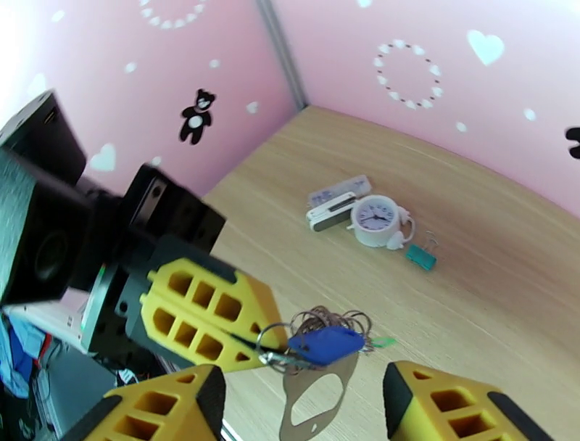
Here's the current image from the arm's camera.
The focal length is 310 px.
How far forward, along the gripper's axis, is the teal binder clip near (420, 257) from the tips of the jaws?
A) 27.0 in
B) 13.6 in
B)
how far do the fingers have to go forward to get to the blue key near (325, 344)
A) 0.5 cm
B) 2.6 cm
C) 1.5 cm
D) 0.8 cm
B)
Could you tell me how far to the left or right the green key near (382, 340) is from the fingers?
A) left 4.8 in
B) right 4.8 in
B)
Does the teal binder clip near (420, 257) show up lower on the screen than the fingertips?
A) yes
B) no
B)
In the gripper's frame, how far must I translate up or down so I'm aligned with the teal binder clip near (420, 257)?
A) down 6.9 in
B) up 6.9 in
A)
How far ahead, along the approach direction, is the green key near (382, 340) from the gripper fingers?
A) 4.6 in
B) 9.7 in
B)
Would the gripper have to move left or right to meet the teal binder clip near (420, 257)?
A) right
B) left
A)
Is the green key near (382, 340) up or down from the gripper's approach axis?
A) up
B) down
B)
